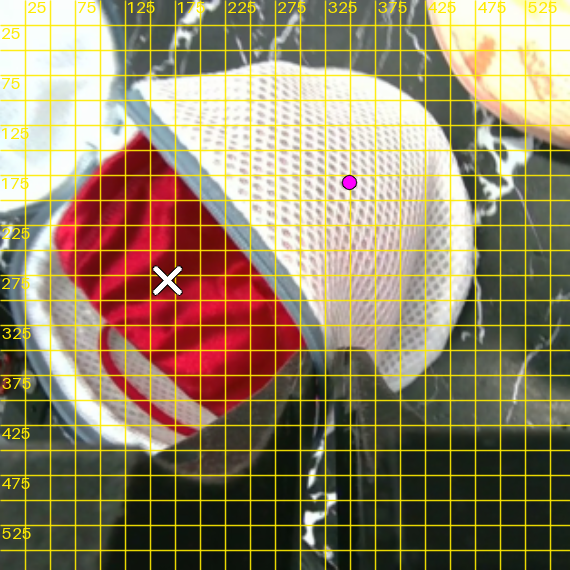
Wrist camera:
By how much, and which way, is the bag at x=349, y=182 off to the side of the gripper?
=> right by 0.8 cm
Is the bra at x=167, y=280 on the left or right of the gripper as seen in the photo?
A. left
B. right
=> A
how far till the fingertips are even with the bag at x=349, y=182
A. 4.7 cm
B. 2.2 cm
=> A
